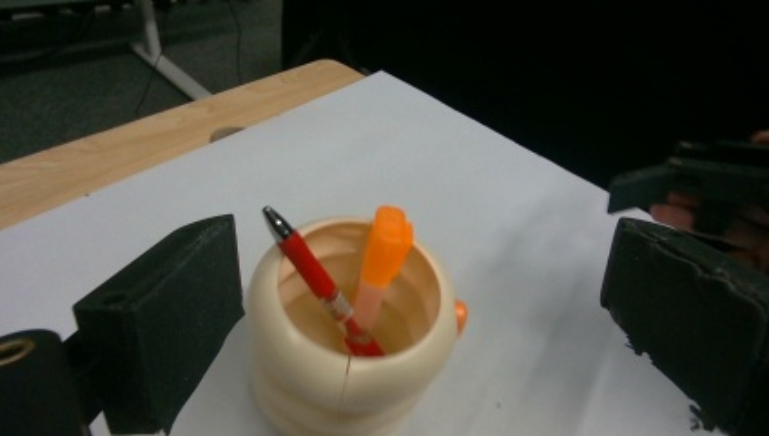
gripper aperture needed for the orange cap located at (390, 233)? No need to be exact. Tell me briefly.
The orange cap located at (390, 233) measures 2 centimeters across.
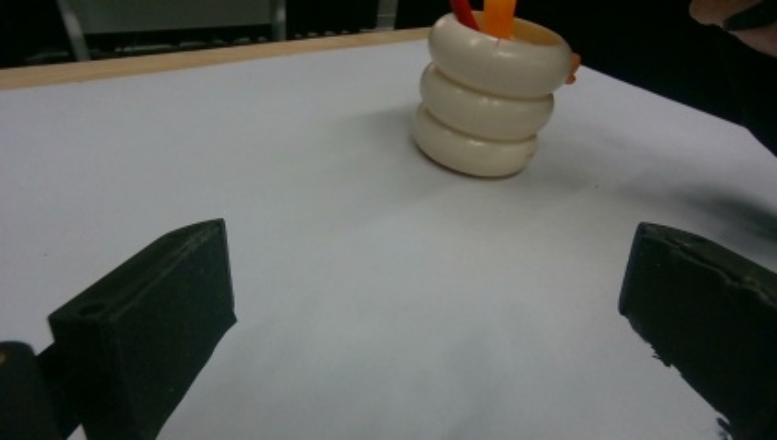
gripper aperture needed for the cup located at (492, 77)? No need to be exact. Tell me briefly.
The cup located at (492, 77) measures 10 centimeters across.
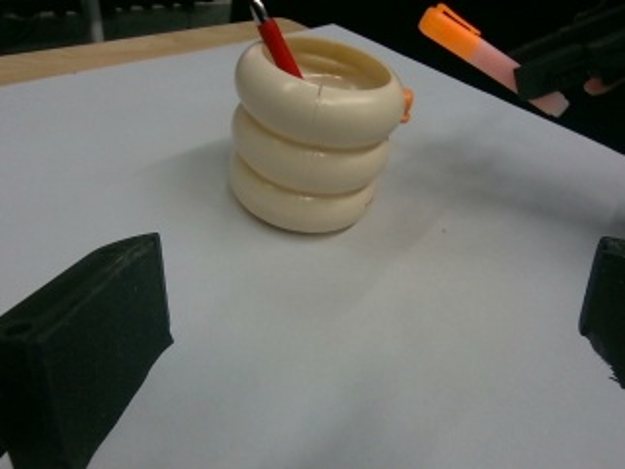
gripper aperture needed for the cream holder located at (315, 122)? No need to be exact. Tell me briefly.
The cream holder located at (315, 122) measures 9 centimeters across.
